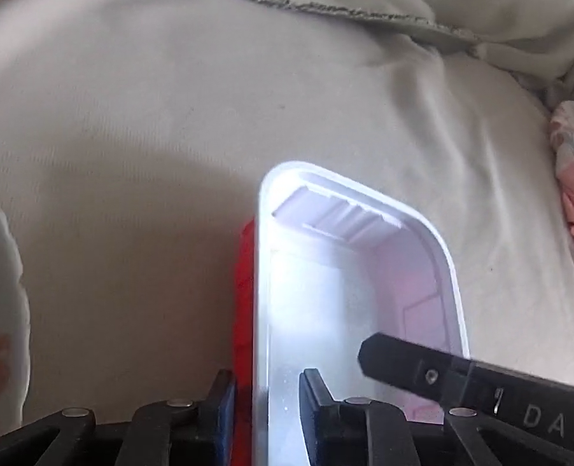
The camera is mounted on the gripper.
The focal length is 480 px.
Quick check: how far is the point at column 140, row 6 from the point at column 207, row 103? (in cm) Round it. The distance from the point at column 140, row 6 to the point at column 207, row 103 is 10 cm.
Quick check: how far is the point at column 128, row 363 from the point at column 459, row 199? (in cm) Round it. The distance from the point at column 128, row 363 to the point at column 459, row 199 is 26 cm.
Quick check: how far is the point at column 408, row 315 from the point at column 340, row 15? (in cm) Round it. The distance from the point at column 408, row 315 to the point at column 340, row 15 is 29 cm.
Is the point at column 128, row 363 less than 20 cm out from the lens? Yes.
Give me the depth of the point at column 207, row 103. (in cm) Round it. Relative to the camera, the point at column 207, row 103 sits at a depth of 26 cm.
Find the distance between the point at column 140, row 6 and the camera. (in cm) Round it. From the viewpoint of this photo, the point at column 140, row 6 is 29 cm away.
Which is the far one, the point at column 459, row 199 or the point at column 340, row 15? Measured from the camera, the farther of the point at column 459, row 199 and the point at column 340, row 15 is the point at column 340, row 15.
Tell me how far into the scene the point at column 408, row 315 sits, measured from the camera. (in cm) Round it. The estimated depth of the point at column 408, row 315 from the camera is 21 cm.
